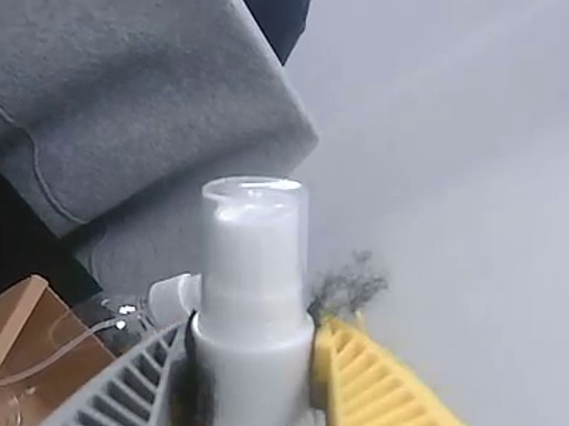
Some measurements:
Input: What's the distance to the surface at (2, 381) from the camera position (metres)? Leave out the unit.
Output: 0.308
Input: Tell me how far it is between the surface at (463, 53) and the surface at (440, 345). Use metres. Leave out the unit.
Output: 0.540
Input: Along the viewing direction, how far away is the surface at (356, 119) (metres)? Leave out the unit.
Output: 1.215
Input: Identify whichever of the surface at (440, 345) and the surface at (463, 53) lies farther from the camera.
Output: surface at (463, 53)
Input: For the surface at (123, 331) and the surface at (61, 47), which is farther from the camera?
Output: surface at (61, 47)
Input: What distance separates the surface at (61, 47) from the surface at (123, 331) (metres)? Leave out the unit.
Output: 0.331
